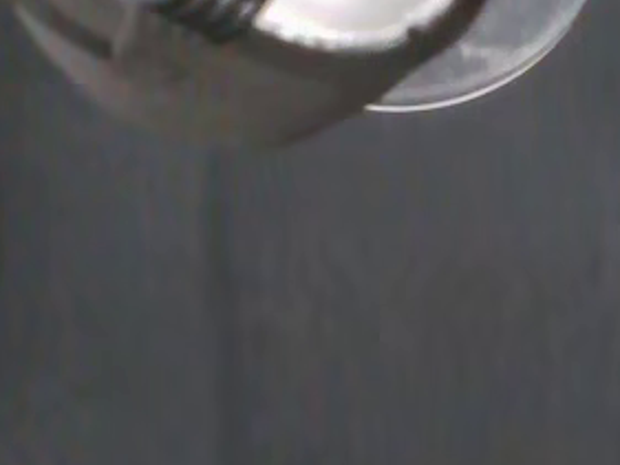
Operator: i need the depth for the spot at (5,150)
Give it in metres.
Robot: Somewhere near 0.247 metres.
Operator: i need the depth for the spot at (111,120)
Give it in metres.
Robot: Somewhere near 0.247 metres.
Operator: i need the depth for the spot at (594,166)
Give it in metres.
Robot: Somewhere near 0.229 metres.
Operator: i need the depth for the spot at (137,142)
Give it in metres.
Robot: Somewhere near 0.244 metres.
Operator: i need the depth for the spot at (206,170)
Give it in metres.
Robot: Somewhere near 0.239 metres.
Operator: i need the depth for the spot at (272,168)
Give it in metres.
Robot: Somewhere near 0.238 metres.
